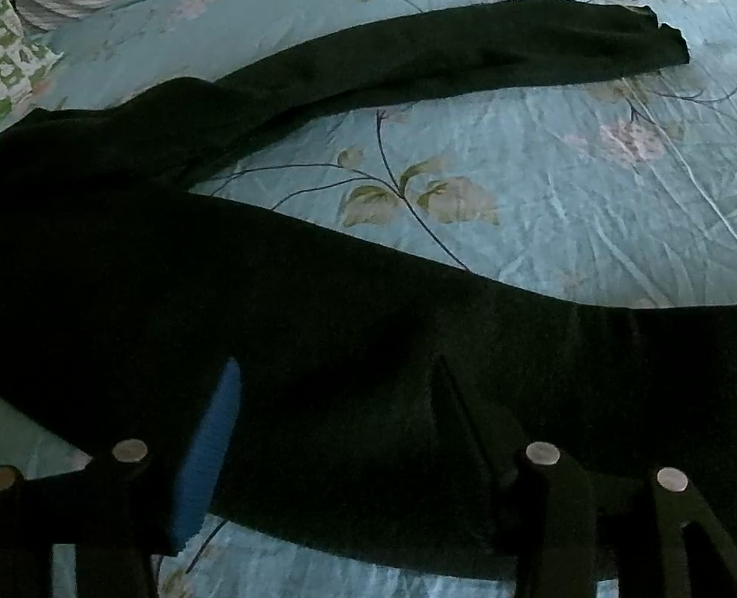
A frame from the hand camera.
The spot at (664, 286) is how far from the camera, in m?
0.187 meters
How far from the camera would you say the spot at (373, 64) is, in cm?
28.4 centimeters
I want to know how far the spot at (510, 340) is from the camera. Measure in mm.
179 millimeters
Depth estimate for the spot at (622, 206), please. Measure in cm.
21.7 centimeters
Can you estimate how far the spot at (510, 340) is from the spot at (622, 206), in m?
0.108 meters
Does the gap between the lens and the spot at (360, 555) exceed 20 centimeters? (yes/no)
No
